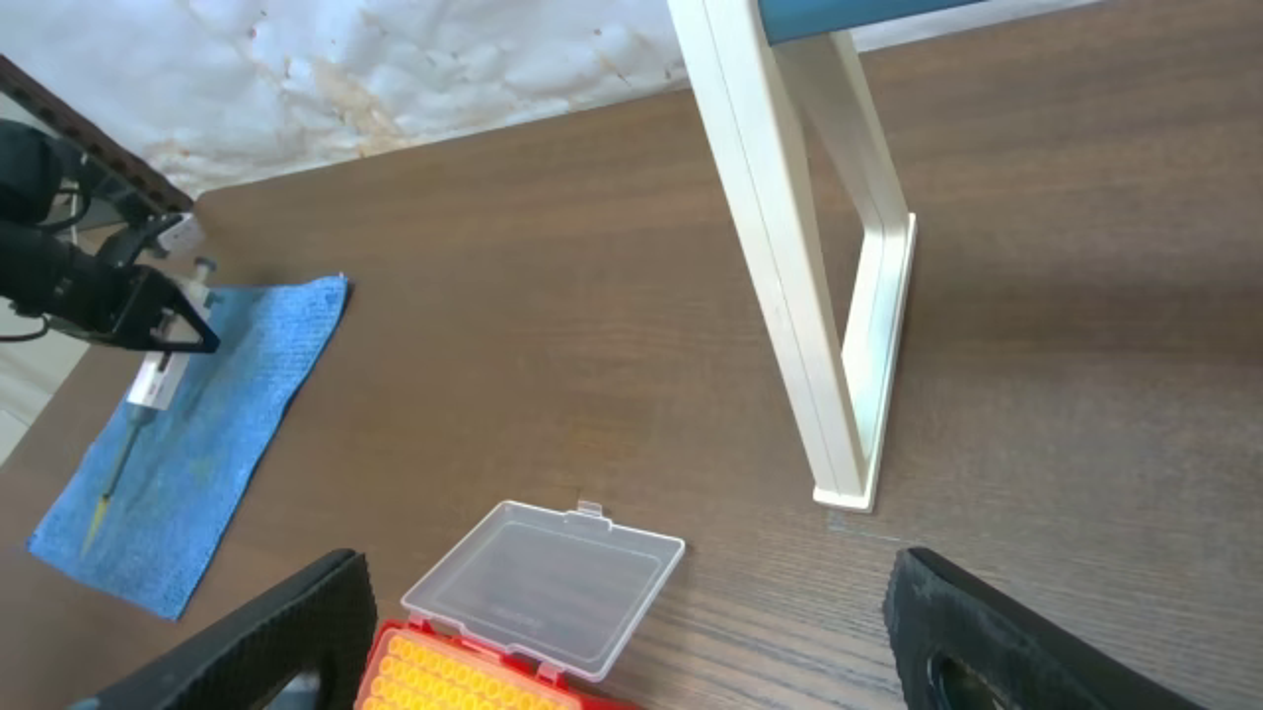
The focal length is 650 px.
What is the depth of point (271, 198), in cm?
80.9
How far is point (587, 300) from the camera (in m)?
0.453
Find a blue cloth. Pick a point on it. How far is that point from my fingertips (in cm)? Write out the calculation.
Where the fingertips would meet: at (629, 558), depth ≈ 9.9 cm
Blue cloth: at (204, 440), depth ≈ 58.3 cm
Forward = object depth - fingertip depth = 58.3 - 9.9 = 48.4 cm
Right of the fingertips ≈ -38.4 cm
Down from the fingertips ≈ 4.3 cm
Straight-line distance = sqrt(forward^2 + right^2 + down^2) = sqrt(48.4^2 + (-38.4)^2 + 4.3^2) = 61.9 cm
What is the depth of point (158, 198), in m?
0.967
